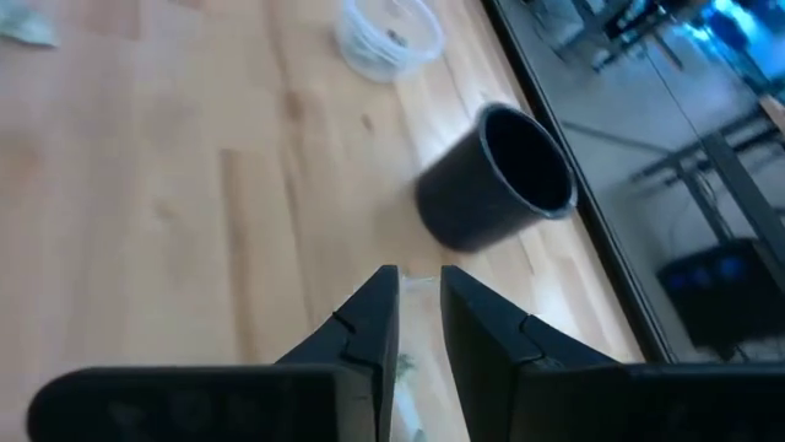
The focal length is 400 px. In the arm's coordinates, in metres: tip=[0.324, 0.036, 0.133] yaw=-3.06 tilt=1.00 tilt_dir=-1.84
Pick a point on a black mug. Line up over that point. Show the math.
Black mug: at (497, 186)
Where the gripper would land: (283, 377)
Error right in the picture ≈ 0.108 m
Error up in the picture ≈ 0.119 m
Picture right, in the arm's axes = (cos(yaw), sin(yaw)) = (cos(-3.06), sin(-3.06)) = (-0.997, -0.082)
Picture up, in the arm's axes = (-sin(yaw), cos(yaw)) = (0.082, -0.997)
Move = error right × picture right + error up × picture up = 0.108 × (-0.997, -0.082) + 0.119 × (0.082, -0.997) = (-0.098, -0.127) m
Target = tip + move = (0.324, 0.036) + (-0.098, -0.127) = (0.226, -0.091) m
Distance to move = √((-0.098)² + (-0.127)²) = 0.160 m
Lined up to begin with (within 0.02 m)? 0.160 ≥ 0.02, so no
